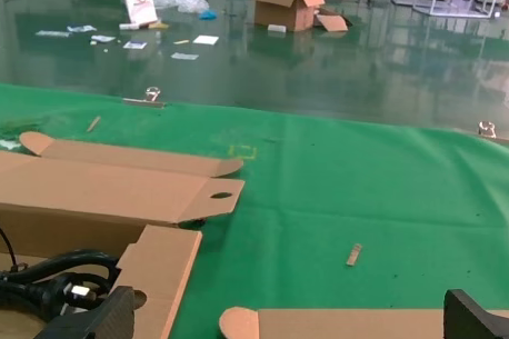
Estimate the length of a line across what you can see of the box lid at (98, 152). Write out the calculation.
Physical size ≈ 29.2 cm
Endpoints: (21, 142), (236, 171)
Size in the image = √((236 - 21)² + (171 - 142)²) = 217 px
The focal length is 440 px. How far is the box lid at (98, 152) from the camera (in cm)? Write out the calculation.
Depth = focal length × physical size / size in the image = 440 × 29.2 / 217 = 59.2 cm
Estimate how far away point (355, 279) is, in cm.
41.8
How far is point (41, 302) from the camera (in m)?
0.339
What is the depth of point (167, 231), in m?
0.381
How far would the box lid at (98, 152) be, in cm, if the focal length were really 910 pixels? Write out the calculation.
Depth = focal length × physical size / size in the image = 910 × 29.2 / 217 = 122.5 cm
